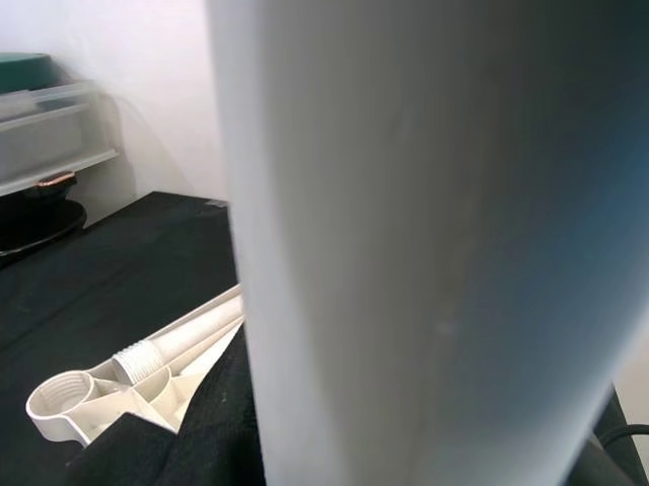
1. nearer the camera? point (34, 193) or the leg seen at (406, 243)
leg seen at (406, 243)
